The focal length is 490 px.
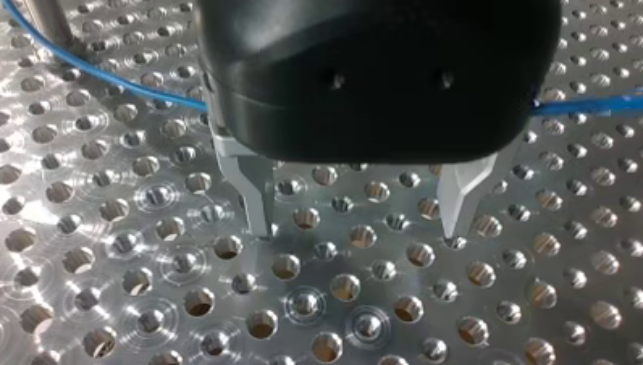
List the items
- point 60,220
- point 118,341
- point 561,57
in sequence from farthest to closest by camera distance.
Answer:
point 561,57 → point 60,220 → point 118,341

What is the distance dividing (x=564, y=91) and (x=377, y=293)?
0.443 ft

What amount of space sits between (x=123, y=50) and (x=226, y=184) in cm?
8.4

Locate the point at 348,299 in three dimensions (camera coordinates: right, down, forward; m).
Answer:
(0.008, 0.036, 0.151)

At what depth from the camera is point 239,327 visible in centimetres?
14.3

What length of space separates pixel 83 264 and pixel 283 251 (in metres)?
0.06

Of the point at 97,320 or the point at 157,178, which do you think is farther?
the point at 157,178

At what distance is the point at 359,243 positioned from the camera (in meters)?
0.17

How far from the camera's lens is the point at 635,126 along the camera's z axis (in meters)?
0.21

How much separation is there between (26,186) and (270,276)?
3.50 inches

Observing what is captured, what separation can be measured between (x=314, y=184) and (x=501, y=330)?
0.08 metres

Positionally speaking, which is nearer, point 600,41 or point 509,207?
point 509,207

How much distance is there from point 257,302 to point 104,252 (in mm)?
51

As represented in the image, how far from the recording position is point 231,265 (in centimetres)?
15.5

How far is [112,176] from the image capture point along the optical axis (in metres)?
0.17

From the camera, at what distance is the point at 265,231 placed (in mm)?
157

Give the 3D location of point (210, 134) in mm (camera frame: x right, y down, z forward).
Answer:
(-42, -18, 187)

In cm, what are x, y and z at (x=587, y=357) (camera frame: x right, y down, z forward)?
(8.0, 5.3, 14.6)

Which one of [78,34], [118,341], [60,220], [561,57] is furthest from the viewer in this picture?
[561,57]

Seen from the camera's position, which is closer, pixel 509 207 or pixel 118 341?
pixel 118 341

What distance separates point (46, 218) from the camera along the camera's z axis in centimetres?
15.9

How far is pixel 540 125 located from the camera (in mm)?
205

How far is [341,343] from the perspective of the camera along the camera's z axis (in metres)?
0.14
